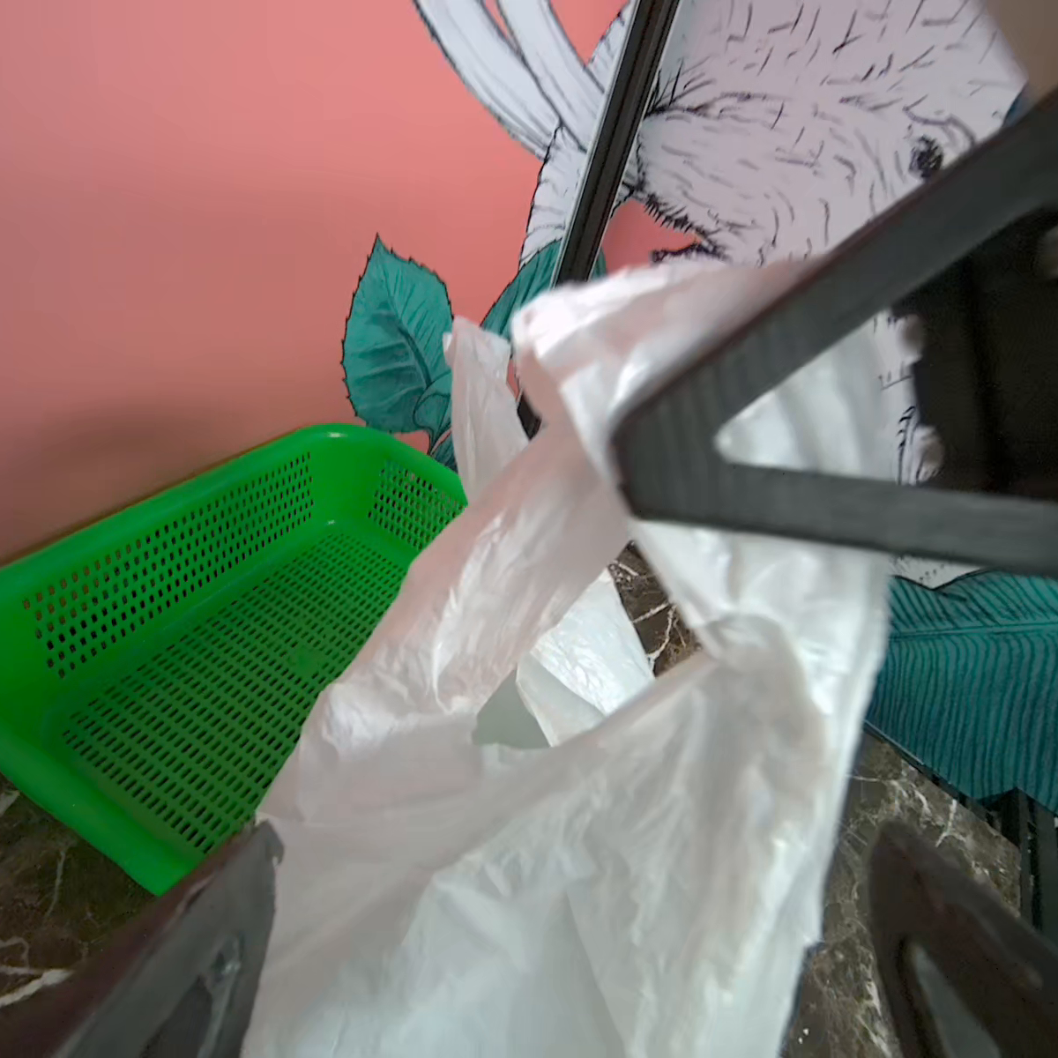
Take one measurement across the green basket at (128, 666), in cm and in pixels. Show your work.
Real size ≈ 34.8 cm
Opposite edges: (32, 797), (320, 428)
Size in pixels = √((320 - 32)² + (797 - 428)²) = 468 px
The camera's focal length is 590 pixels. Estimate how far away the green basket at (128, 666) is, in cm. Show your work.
Depth = focal length × real size / size in pixels = 590 × 34.8 / 468 = 43.9 cm
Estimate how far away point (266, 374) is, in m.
0.52
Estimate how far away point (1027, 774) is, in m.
0.65
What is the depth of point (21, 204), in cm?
33.5
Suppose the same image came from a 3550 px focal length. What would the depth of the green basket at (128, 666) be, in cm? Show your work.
Depth = focal length × real size / size in pixels = 3550 × 34.8 / 468 = 264.0 cm
